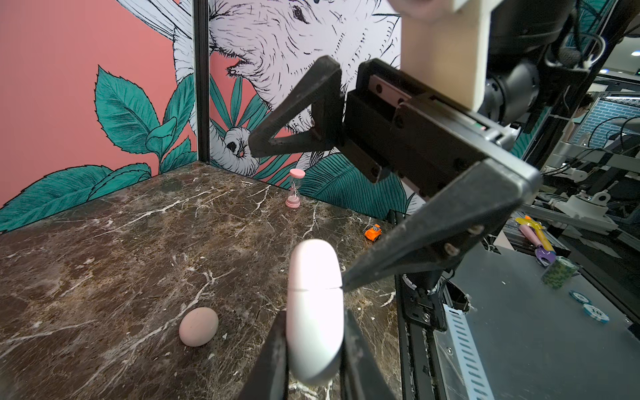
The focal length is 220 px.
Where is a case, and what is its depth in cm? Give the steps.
Position in the image: (315, 287)
Opposite edges: (286, 311), (344, 313)
Size in the image = √((344 - 286)² + (313 - 311)²) = 58 px
Real size ≈ 2.0 cm
Depth = focal length × real size / size in the image = 220 × 2.0 / 58 = 7.6 cm
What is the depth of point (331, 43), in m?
0.64
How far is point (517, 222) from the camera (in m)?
0.83
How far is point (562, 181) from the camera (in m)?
1.01
